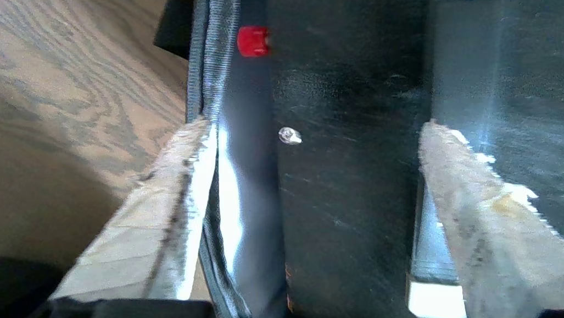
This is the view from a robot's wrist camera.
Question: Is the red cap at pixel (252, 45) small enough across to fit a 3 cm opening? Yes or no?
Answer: yes

